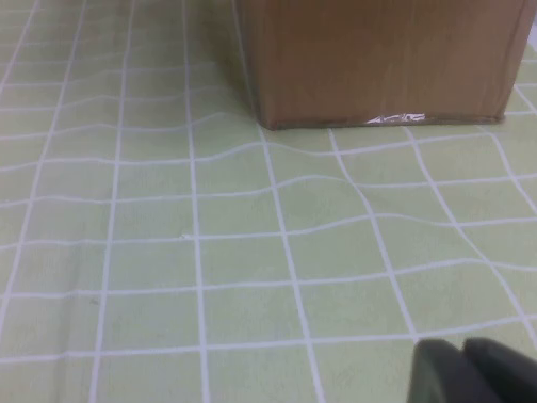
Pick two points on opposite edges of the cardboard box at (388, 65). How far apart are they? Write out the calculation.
Physical size ~ 21.3 cm
Edges: (226, 65), (520, 65)
Size in pixels = 520 - 226 = 294 px
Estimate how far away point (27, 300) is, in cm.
32.3
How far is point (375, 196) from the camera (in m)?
0.38
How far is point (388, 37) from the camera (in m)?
0.39
